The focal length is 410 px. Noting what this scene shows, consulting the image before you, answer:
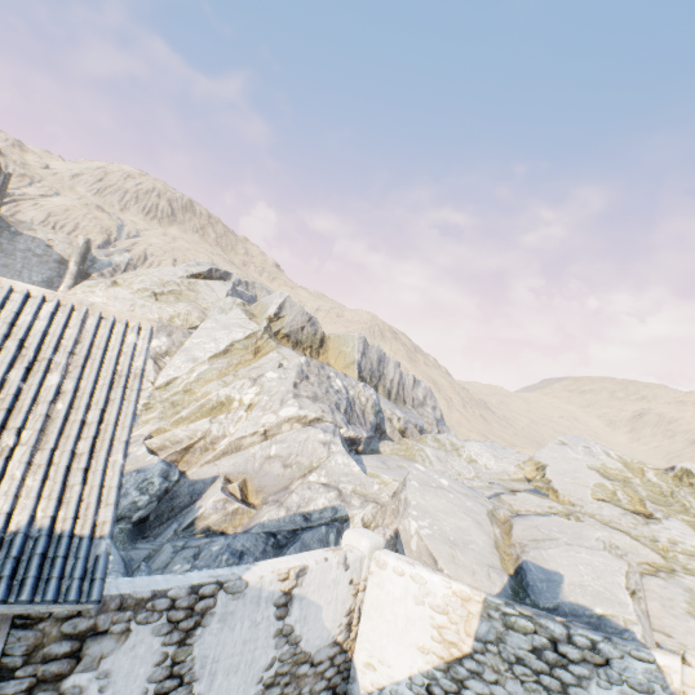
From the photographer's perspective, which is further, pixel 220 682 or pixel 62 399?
pixel 220 682

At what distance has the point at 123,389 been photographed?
18.8 ft

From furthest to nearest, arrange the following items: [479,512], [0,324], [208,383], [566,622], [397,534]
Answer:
[208,383] → [479,512] → [397,534] → [566,622] → [0,324]

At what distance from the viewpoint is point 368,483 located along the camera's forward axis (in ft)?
44.7

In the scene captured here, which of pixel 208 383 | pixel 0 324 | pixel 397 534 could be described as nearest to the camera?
pixel 0 324

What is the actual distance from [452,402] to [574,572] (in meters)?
64.1

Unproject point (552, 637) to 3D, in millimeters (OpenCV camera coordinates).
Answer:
(3526, 4967, 7460)

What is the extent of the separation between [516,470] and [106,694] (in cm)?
1655

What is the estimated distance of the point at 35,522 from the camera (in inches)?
172

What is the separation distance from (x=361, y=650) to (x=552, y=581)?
4.24 meters

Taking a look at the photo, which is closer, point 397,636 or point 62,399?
point 62,399

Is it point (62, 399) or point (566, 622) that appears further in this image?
point (566, 622)

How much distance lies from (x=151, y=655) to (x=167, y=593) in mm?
732

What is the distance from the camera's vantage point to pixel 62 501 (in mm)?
4601

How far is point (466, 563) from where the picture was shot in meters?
9.80

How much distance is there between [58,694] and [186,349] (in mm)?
23667

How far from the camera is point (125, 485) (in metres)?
14.8

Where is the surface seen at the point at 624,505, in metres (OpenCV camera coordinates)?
(9.01, 5.10, 13.81)

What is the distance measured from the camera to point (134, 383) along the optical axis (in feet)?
19.4

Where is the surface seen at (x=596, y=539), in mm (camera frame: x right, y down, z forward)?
(5850, 4480, 10039)

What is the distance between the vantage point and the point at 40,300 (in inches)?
228

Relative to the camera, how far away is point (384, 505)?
12819 millimetres

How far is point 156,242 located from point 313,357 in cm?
5851
